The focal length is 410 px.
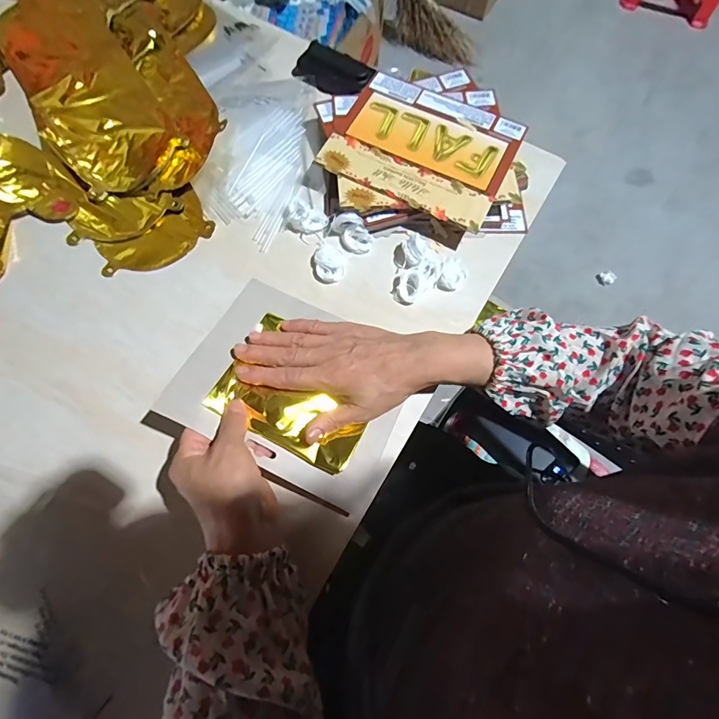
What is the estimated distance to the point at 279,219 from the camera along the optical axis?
0.454 metres

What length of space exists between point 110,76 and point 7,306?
12.00 inches

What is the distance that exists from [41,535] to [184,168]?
1.252 feet

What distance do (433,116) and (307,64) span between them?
17.6 centimetres

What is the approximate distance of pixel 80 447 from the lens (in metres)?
0.368

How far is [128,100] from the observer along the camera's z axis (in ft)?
1.603

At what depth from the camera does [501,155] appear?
0.452m

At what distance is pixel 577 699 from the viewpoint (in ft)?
0.669

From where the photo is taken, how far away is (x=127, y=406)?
0.382 m

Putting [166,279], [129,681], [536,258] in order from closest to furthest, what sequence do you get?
[129,681] → [166,279] → [536,258]

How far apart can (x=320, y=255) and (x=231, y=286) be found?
0.316 feet

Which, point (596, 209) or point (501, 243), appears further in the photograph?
point (596, 209)

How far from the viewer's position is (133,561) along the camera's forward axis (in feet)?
1.115

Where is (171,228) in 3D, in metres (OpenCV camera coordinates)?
(-0.202, -0.140, 0.442)

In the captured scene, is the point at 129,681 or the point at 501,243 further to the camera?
the point at 501,243

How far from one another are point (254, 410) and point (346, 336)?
0.104 m

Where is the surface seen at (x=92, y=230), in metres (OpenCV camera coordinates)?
(-0.286, -0.138, 0.441)

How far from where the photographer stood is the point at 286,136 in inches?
18.28

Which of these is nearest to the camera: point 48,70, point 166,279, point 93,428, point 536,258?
point 93,428

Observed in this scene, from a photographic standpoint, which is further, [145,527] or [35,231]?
[35,231]

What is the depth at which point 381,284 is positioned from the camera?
0.434 m

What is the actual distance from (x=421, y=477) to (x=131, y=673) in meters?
0.385

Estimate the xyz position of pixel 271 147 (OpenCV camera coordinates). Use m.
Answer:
(-0.097, -0.235, 0.458)
